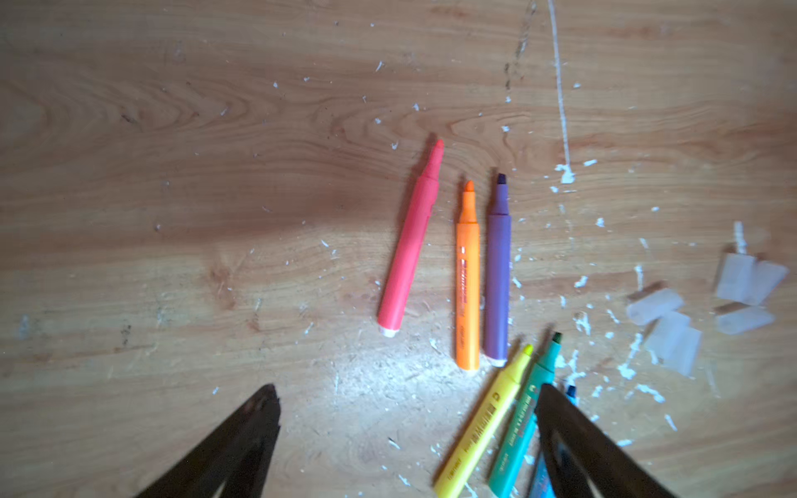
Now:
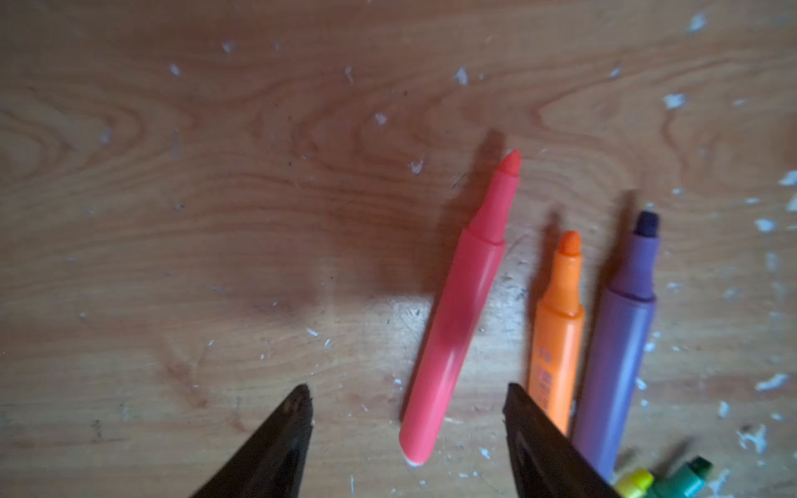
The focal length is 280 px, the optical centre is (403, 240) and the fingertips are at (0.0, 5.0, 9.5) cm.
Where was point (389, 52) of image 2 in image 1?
[384, 92]
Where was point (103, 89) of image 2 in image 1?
[232, 88]
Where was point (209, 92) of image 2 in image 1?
[291, 97]
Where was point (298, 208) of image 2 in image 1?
[328, 162]
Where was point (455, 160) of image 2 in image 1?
[413, 145]
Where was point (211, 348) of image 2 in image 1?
[251, 256]
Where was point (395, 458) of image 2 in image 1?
[370, 353]
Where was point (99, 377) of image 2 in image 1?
[150, 281]
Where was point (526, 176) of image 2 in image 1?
[447, 155]
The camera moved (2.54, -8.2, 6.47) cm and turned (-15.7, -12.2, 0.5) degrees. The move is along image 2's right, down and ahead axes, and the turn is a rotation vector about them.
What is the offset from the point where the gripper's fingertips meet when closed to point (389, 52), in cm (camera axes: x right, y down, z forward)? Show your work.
In image 1: (384, 92)
Lens distortion: small, but non-square pixels can throw off triangulation
Depth by eye ≈ 8.2 cm
Right of the camera ≈ -0.4 cm
Down from the camera ≈ -5.2 cm
Offset = (right, down, depth) - fingertips = (-0.4, -5.2, 8.2) - (0.0, 5.0, 9.5) = (-0.4, -10.2, -1.3) cm
Between the fingers? no
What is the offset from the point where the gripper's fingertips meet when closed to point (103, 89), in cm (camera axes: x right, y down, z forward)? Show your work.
In image 1: (232, 88)
Lens distortion: small
Corrected for the turn = (232, 88) rotated by (15.7, 12.2, -0.5) degrees = (279, -4)
Shift in x = 279 - 103 = 176 px
Pixels from centre = 279 - 403 = -124 px
Depth = (focal length × move right - pixels from centre × move ahead) / shift = (280 × 2.54 - (-124) × 6.47) / 176 = (711.2 - (-802.28)) / 176 = 1513.48 / 176 = 8.6 cm
Right of the camera ≈ -9.2 cm
Down from the camera ≈ -4.4 cm
Offset = (right, down, depth) - fingertips = (-9.2, -4.4, 8.6) - (0.0, 5.0, 9.5) = (-9.2, -9.4, -0.9) cm
Between the fingers? no
